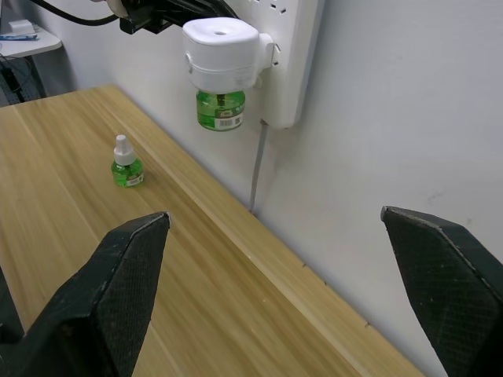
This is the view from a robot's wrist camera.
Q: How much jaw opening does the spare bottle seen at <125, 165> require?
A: ~3.8 cm
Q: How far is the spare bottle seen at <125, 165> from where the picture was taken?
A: ~45.2 cm
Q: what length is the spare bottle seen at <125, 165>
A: ~8.3 cm
